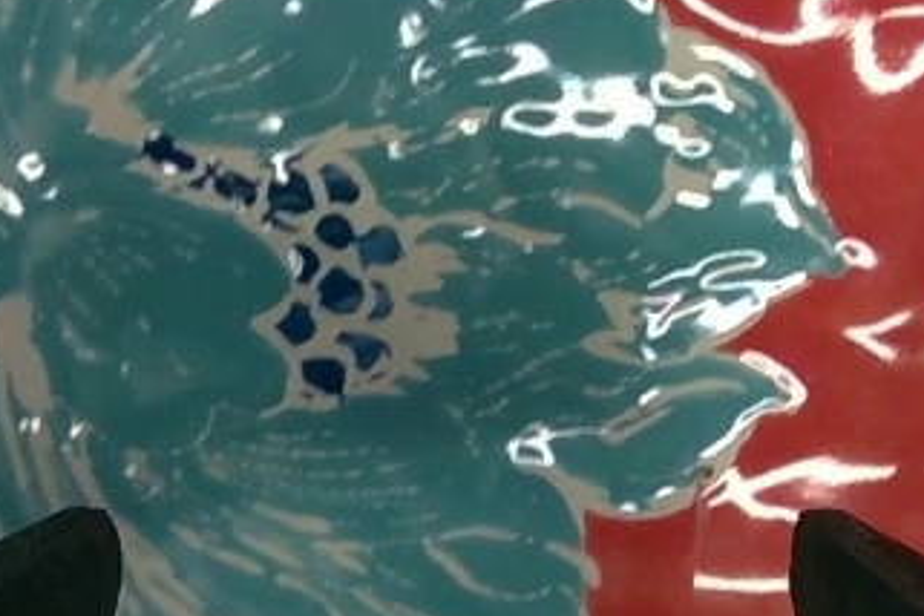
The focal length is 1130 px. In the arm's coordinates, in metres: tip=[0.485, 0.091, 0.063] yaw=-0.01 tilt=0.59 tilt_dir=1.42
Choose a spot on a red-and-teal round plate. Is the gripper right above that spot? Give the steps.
Red-and-teal round plate: at (574, 136)
Where the gripper would land: (440, 465)
Gap right in the image: about 0.020 m
Gap up in the image: about 0.049 m
Image right, in the arm's axes = (cos(yaw), sin(yaw)) = (cos(-0.01), sin(-0.01)) = (1.000, -0.010)
Image up, in the arm's axes = (-sin(yaw), cos(yaw)) = (0.010, 1.000)
Move = gap right * image right + gap up * image up = 0.020 * (1.000, -0.010) + 0.049 * (0.010, 1.000) = (0.020, 0.049) m
Target = tip + move = (0.485, 0.091) + (0.020, 0.049) = (0.505, 0.140) m
Length of the move = sqrt(0.020^2 + 0.049^2) = 0.053 m
Lined up (within 0.02 m)? 0.053 >= 0.02, so no
